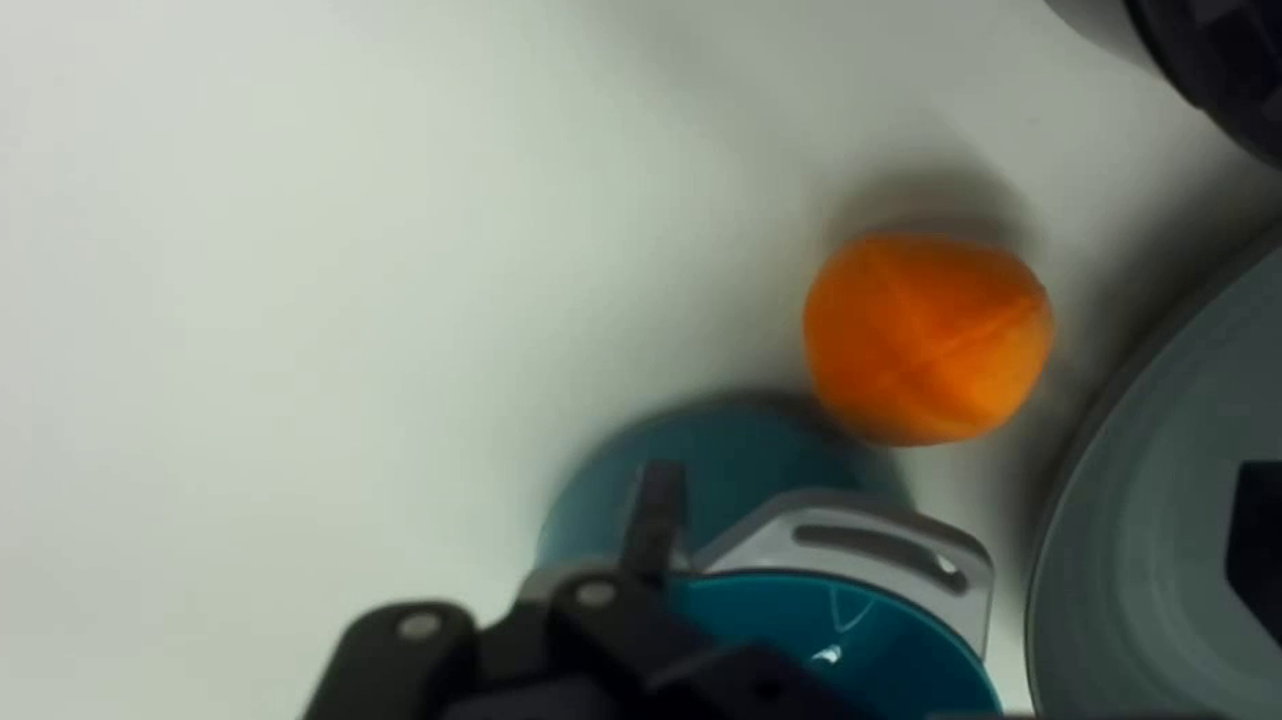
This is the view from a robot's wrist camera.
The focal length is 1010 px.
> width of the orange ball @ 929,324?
0.058 m
